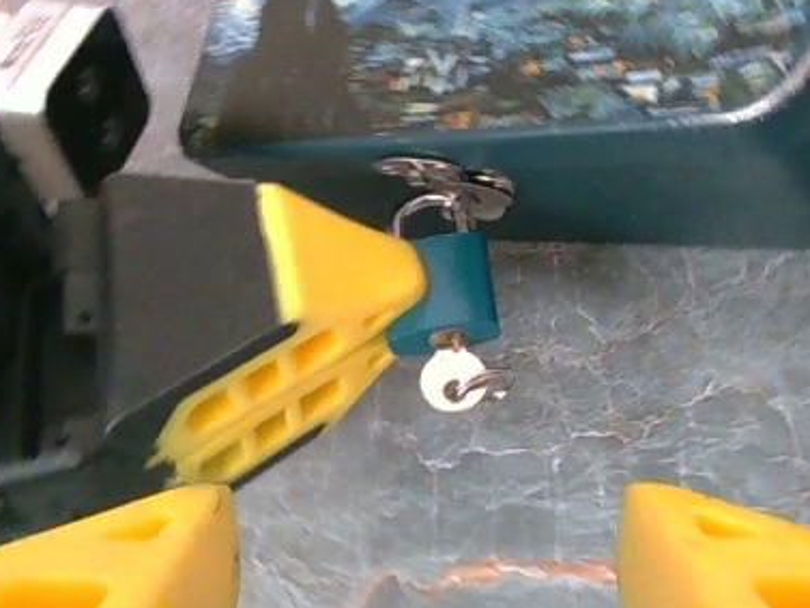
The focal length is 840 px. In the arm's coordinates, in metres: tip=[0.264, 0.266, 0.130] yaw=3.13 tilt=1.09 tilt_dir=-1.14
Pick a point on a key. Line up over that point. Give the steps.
Key: pixel (460, 383)
Where the gripper would land: (782, 574)
Error right in the picture ≈ -0.044 m
Error up in the picture ≈ 0.038 m
Picture right, in the arm's axes = (cos(yaw), sin(yaw)) = (cos(3.13), sin(3.13)) = (-1.000, 0.012)
Picture up, in the arm's axes = (-sin(yaw), cos(yaw)) = (-0.012, -1.000)
Move = error right × picture right + error up × picture up = -0.044 × (-1.000, 0.012) + 0.038 × (-0.012, -1.000) = (0.044, -0.039) m
New position = tip + move = (0.264, 0.266) + (0.044, -0.039) = (0.308, 0.227) m
Distance to move = √(0.044² + (-0.039)²) = 0.059 m
Lined up before moving (within 0.02 m)? 0.059 ≥ 0.02, so no
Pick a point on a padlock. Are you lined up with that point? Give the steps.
Padlock: pixel (450, 286)
Where the gripper would land: (782, 574)
Error right in the picture ≈ -0.044 m
Error up in the picture ≈ 0.058 m
Picture right, in the arm's axes = (cos(yaw), sin(yaw)) = (cos(3.13), sin(3.13)) = (-1.000, 0.012)
Picture up, in the arm's axes = (-sin(yaw), cos(yaw)) = (-0.012, -1.000)
Move = error right × picture right + error up × picture up = -0.044 × (-1.000, 0.012) + 0.058 × (-0.012, -1.000) = (0.043, -0.059) m
New position = tip + move = (0.264, 0.266) + (0.043, -0.059) = (0.307, 0.207) m
Distance to move = √(0.043² + (-0.059)²) = 0.073 m
Lined up (within 0.02 m)? 0.073 ≥ 0.02, so no
